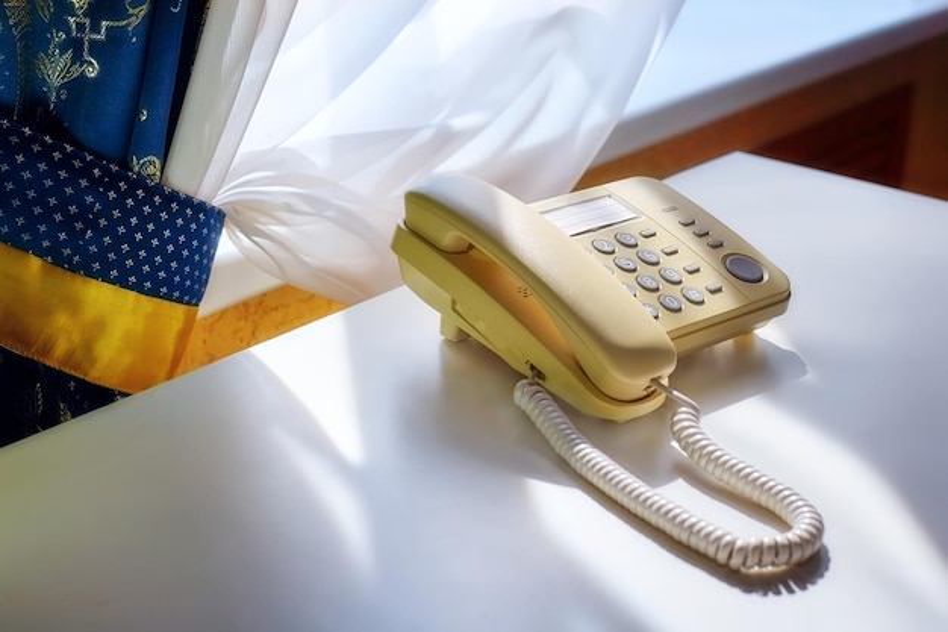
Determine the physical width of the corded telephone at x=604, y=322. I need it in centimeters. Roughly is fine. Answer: Measured across, the corded telephone at x=604, y=322 comes to 15 cm.
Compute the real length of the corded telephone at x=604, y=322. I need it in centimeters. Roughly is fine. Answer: In the real world, the longest dimension of the corded telephone at x=604, y=322 is about 29 cm.
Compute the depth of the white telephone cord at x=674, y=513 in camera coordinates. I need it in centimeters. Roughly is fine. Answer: From the lens, the white telephone cord at x=674, y=513 is about 81 cm away.
